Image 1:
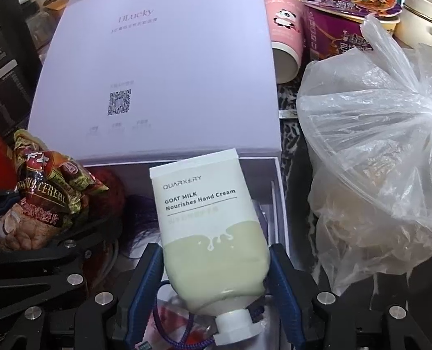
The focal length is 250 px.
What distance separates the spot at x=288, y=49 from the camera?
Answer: 25.0 centimetres
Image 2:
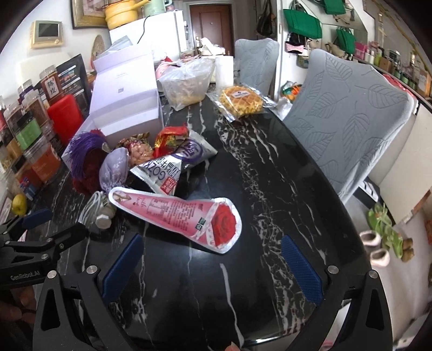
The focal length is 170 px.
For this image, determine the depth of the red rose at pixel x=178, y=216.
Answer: 17.5 centimetres
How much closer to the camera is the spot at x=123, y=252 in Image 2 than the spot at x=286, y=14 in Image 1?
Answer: 18.6 centimetres
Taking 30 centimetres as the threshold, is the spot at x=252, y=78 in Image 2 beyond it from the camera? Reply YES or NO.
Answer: YES
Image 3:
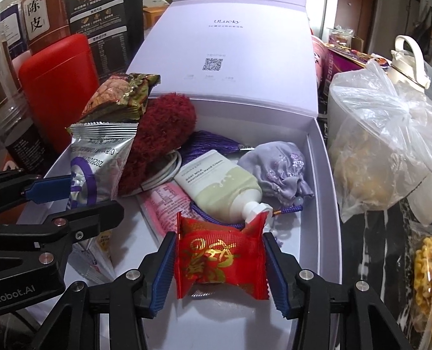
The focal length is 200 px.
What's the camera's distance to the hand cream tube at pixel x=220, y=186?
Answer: 15.4 centimetres
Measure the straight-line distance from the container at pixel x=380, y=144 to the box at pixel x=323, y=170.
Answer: 5.4 centimetres
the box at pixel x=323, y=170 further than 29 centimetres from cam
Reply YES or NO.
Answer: NO
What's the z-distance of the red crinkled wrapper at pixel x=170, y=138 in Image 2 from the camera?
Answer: 21.4 centimetres
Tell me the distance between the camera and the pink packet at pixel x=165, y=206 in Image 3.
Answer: 15.8 centimetres
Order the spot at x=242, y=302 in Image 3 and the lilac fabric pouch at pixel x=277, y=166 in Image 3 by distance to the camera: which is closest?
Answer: the spot at x=242, y=302 in Image 3
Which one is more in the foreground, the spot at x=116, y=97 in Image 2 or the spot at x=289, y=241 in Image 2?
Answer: the spot at x=289, y=241 in Image 2
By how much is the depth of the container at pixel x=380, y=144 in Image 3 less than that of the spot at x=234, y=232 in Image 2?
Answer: 6.8 centimetres
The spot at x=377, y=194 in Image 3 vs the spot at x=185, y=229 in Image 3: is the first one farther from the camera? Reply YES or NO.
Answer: YES
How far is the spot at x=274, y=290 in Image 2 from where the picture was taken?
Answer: 13.1 centimetres
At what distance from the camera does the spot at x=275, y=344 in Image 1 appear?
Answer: 12.6 centimetres
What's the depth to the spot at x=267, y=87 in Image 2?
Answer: 62.3 centimetres
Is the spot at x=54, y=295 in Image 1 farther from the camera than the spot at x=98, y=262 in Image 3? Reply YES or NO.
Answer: NO
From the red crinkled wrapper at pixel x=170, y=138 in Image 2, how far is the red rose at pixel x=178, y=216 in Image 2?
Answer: 10.7 centimetres
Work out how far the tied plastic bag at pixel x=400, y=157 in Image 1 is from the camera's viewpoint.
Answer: 9.4 centimetres
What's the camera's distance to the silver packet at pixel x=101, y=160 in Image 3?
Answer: 10.5 centimetres
